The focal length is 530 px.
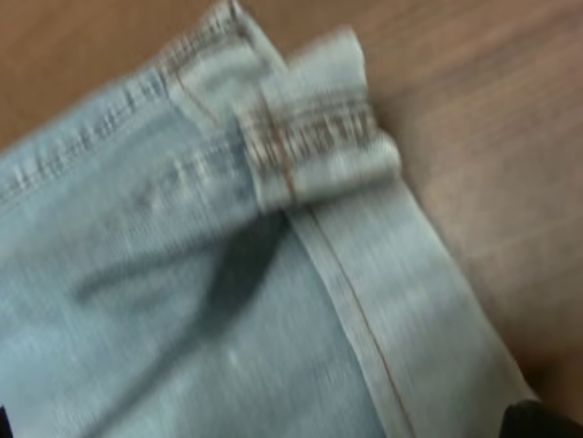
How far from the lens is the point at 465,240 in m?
0.154

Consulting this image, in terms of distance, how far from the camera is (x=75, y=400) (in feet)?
0.609

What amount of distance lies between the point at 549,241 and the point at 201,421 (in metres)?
0.119

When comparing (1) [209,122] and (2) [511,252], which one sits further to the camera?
(1) [209,122]

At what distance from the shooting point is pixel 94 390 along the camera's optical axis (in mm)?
184

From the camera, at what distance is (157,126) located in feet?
0.642

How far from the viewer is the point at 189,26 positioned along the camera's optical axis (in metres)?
0.199

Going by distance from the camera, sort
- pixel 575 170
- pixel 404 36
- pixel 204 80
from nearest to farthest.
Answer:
pixel 575 170
pixel 404 36
pixel 204 80

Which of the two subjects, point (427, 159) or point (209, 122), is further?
point (209, 122)

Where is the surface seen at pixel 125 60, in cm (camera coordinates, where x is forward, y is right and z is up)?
(20.7, -6.7, 6.3)

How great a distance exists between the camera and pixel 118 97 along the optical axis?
0.670 feet

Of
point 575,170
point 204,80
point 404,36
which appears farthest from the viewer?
point 204,80

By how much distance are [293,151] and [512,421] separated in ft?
0.342

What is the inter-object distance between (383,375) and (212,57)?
0.413ft

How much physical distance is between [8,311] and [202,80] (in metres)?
0.120

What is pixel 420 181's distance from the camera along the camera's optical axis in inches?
6.36

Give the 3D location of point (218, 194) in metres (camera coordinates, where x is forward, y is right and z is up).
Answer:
(0.180, -0.025, 0.008)

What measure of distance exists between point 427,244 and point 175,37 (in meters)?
0.122

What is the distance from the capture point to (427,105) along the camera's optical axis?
16.5 centimetres

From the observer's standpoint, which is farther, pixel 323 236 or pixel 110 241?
pixel 110 241

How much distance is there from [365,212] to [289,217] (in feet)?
0.080

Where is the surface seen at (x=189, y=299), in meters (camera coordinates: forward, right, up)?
(0.179, -0.035, -0.028)

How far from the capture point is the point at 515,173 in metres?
0.154
